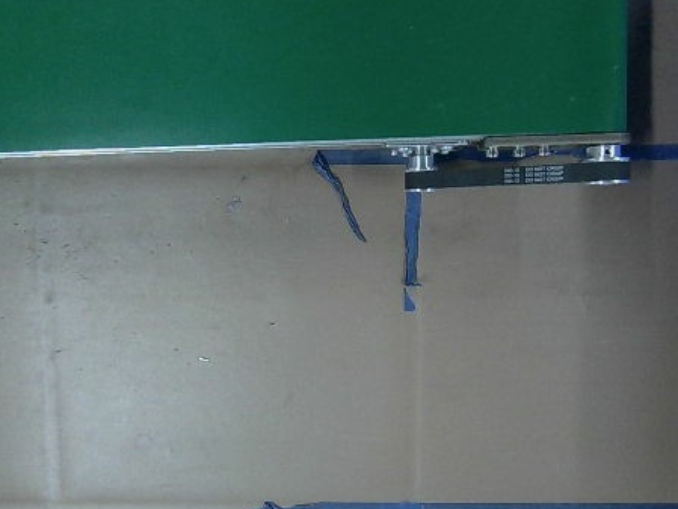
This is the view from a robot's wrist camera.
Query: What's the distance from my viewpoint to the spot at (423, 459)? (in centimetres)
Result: 47.2 cm
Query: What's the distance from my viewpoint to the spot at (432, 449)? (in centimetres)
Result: 47.1 cm
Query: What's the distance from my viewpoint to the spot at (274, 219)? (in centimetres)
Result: 46.7 cm
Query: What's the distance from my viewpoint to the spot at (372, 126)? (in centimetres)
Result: 39.2 cm
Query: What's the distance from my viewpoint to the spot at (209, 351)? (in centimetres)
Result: 47.4 cm
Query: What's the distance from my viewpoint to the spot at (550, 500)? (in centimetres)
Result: 47.0 cm
